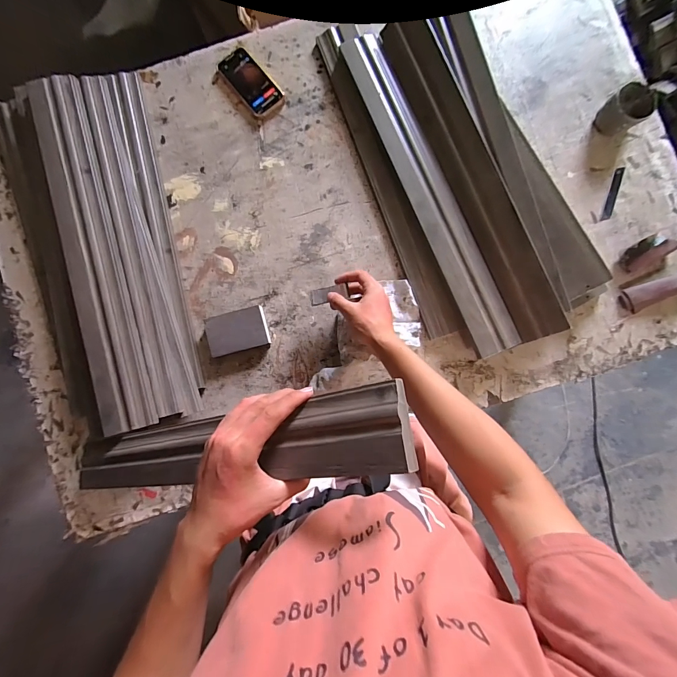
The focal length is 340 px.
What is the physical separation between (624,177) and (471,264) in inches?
13.57

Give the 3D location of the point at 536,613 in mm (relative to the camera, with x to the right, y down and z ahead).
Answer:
(147, 204, 254)

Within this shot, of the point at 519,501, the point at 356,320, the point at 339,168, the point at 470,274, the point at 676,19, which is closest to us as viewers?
the point at 519,501

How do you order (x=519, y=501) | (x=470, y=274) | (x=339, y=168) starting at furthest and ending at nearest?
(x=339, y=168), (x=470, y=274), (x=519, y=501)

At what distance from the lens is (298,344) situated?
0.616 meters

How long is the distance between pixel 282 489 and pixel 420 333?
36.8 centimetres

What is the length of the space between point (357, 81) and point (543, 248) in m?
0.433

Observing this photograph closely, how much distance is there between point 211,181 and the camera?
25.43 inches

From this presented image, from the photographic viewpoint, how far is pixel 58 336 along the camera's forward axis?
59.6 cm

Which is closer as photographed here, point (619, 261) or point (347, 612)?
point (347, 612)

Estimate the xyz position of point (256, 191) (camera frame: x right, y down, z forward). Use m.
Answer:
(-0.153, -0.272, 0.640)

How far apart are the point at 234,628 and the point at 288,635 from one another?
5.1cm

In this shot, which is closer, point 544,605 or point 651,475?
point 544,605

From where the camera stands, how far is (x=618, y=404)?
4.703 feet

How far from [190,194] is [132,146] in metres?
0.133

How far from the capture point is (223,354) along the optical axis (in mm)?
593

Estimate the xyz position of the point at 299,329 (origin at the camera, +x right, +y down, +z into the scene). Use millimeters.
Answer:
(-69, -16, 617)

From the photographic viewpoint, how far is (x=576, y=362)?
606 millimetres

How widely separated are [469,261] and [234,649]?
56.8 centimetres

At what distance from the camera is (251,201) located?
2.097 feet

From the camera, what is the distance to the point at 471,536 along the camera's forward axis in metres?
0.354

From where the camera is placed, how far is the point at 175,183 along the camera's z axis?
0.648 meters

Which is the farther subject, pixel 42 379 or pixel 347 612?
pixel 42 379
